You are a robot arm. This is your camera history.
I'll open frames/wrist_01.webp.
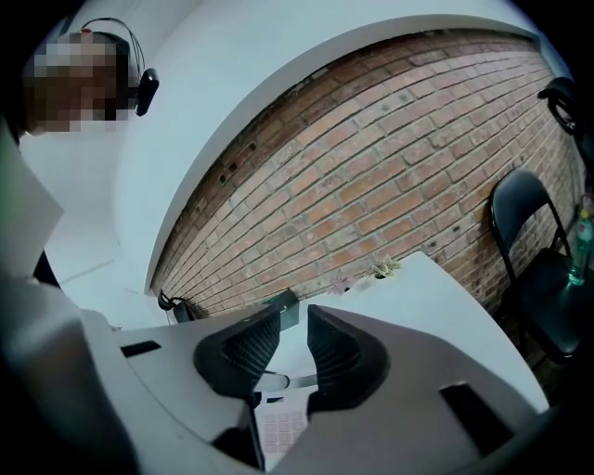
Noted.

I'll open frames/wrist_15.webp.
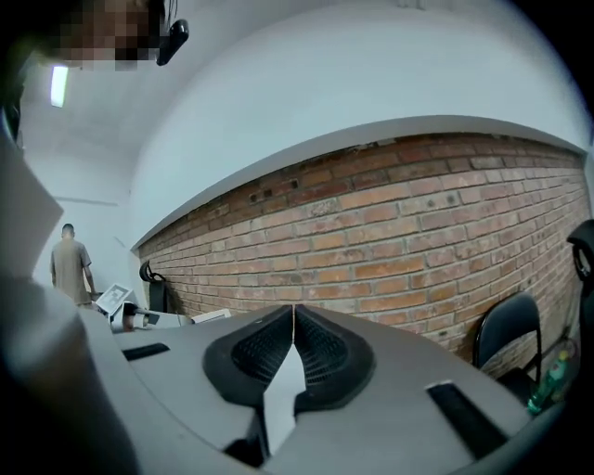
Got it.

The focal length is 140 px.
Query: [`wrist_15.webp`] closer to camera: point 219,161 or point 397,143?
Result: point 397,143
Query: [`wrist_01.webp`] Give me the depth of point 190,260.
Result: 79.6 cm
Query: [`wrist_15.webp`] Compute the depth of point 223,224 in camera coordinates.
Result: 65.5 cm
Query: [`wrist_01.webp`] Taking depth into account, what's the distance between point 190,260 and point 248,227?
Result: 59.5 cm
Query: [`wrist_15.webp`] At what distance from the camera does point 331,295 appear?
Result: 45.9 cm
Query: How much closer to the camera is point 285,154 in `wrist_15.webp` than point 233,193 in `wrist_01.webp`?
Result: 14.2 cm
